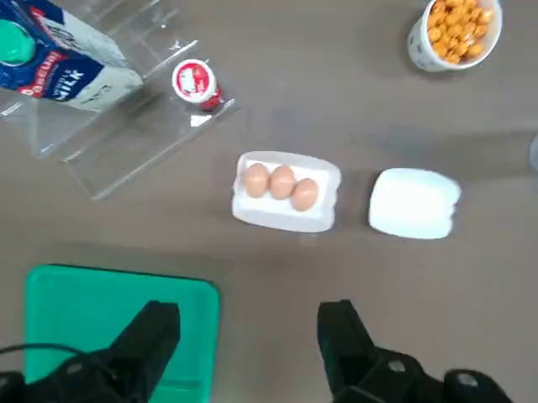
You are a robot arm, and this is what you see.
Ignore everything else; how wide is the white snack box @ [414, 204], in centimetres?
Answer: approx. 15.1 centimetres
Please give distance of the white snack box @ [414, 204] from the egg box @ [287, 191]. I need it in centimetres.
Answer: approx. 22.3 centimetres
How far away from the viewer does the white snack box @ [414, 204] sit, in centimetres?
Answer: approx. 55.9 centimetres
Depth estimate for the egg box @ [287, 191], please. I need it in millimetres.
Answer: approx. 543 millimetres
